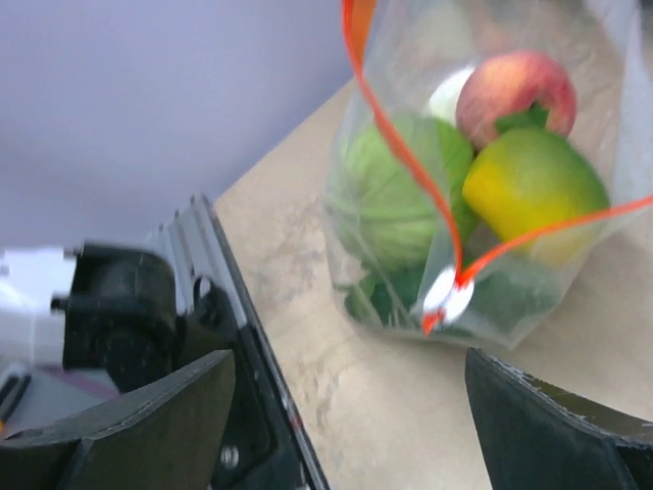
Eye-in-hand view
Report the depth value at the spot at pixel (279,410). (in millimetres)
roughly 340mm
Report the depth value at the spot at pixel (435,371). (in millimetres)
roughly 292mm
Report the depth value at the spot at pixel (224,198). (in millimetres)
roughly 590mm
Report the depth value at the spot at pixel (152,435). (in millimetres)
roughly 87mm
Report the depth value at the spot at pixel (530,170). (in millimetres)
roughly 204mm
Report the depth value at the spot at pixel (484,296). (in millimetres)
roughly 207mm
